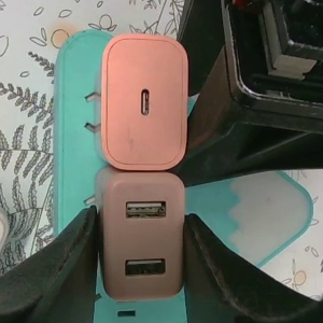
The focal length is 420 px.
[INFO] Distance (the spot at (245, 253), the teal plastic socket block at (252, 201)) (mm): 23
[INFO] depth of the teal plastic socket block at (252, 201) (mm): 189
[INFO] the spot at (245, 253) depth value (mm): 190
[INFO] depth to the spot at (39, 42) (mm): 191
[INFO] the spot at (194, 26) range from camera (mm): 169
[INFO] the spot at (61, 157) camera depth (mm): 169
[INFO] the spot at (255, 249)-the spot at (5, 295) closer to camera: spot at (5, 295)
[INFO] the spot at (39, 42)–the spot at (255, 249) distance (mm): 135
